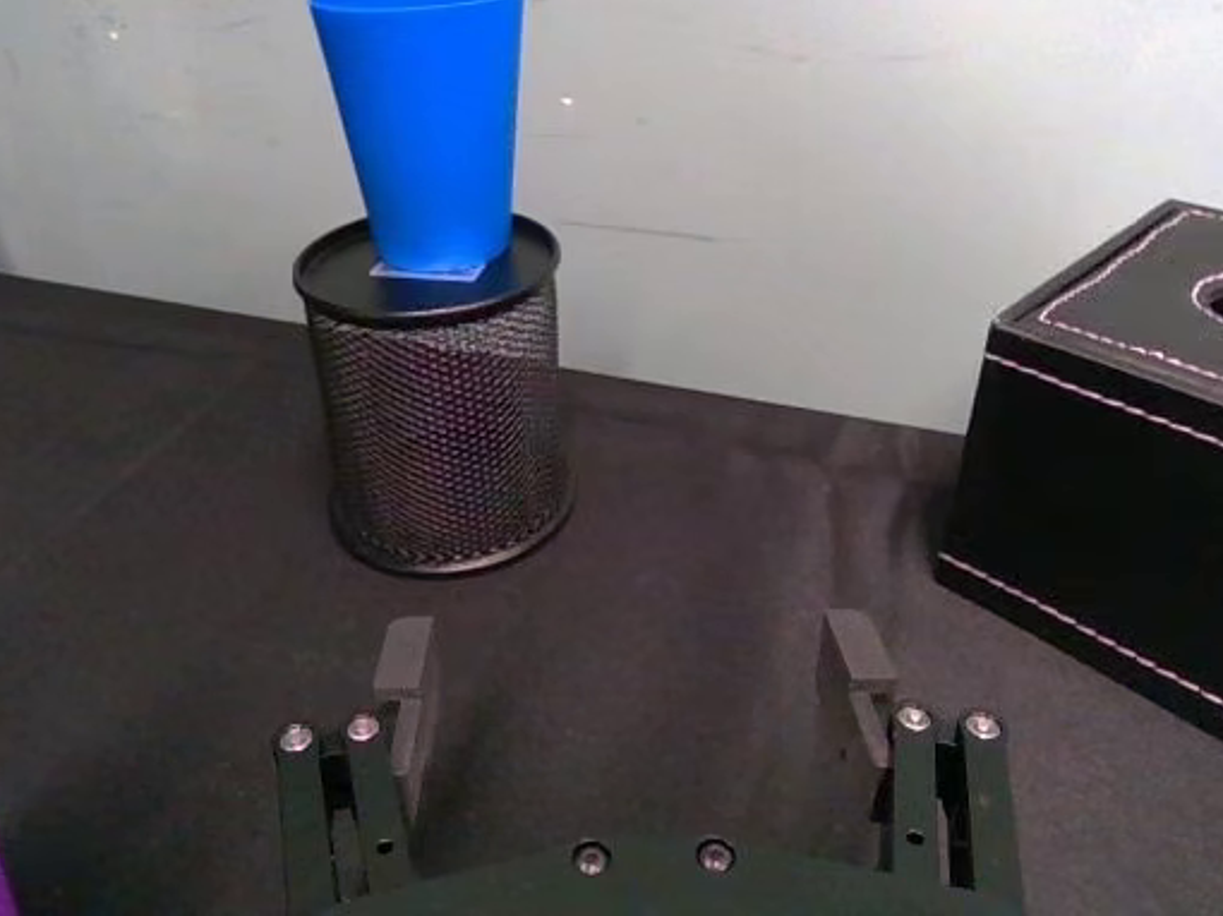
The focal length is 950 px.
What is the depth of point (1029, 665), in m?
0.269
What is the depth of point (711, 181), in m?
0.638
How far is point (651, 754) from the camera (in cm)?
25.0
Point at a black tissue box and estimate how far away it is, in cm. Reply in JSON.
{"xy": [1161, 461], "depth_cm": 23.1}
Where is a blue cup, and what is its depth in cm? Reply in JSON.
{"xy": [423, 113], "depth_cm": 26.5}
